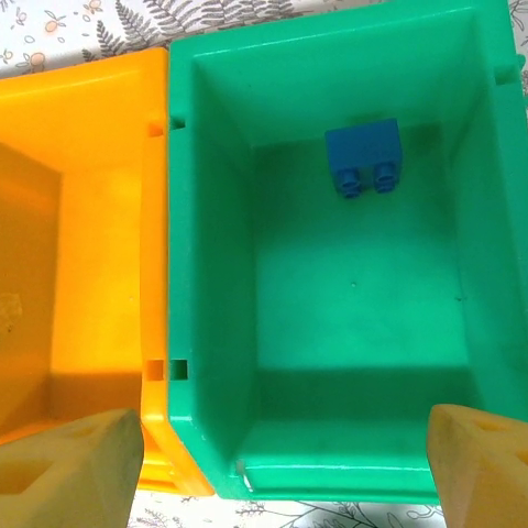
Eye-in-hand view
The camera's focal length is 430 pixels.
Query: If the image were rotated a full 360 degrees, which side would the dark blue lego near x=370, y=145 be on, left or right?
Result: Right
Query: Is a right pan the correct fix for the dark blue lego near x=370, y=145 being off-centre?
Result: Yes
